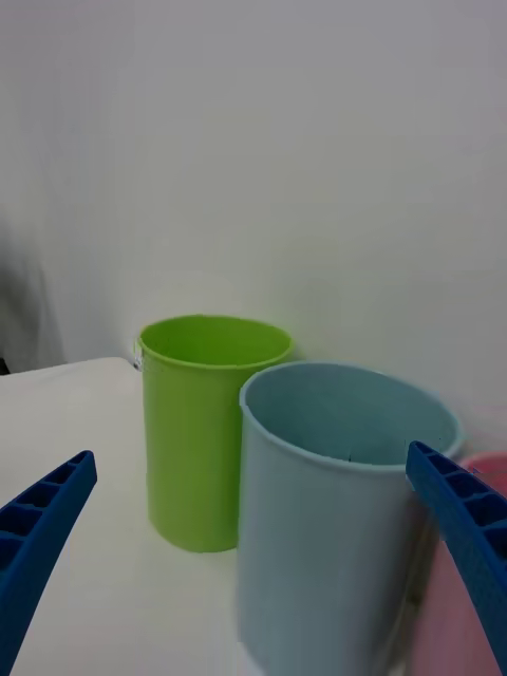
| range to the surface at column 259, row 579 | 32.2cm |
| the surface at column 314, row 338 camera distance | 46.8cm |
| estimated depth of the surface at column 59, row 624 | 36.3cm |
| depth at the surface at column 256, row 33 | 45.9cm |
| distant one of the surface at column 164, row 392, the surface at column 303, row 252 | the surface at column 303, row 252 |
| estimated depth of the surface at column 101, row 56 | 77.4cm |
